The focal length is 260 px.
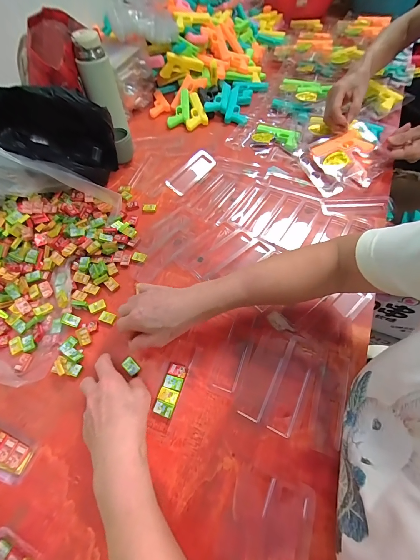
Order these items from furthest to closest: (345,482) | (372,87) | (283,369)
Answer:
(372,87)
(283,369)
(345,482)

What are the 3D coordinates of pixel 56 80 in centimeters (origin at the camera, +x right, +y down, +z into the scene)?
(-30.6, -39.9, 52.9)

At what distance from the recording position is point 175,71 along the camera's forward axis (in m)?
0.759

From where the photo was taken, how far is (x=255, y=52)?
0.859 metres

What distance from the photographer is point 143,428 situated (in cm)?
26.8

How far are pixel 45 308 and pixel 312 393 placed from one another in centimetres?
42.9

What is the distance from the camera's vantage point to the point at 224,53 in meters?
0.792

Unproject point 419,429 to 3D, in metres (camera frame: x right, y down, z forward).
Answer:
(0.184, 0.132, 0.233)

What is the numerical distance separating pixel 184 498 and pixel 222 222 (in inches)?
16.93

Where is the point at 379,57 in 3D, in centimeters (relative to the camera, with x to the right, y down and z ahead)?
(38.6, -50.6, 60.2)

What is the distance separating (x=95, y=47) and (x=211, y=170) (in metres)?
0.330

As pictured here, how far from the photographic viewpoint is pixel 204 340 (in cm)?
40.6

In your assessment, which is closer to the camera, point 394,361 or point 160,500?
point 394,361

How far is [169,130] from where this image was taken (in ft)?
2.324

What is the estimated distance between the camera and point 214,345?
401 mm

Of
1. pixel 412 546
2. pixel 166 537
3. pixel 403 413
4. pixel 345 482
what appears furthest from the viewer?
pixel 345 482

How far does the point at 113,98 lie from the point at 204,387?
0.660 metres

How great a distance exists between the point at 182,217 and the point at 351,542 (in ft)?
1.656

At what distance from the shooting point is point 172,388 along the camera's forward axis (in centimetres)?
36.4

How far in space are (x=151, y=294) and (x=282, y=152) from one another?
1.544 feet

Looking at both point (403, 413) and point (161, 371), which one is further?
point (161, 371)

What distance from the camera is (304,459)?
31.9cm

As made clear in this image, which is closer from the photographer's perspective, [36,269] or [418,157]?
[36,269]
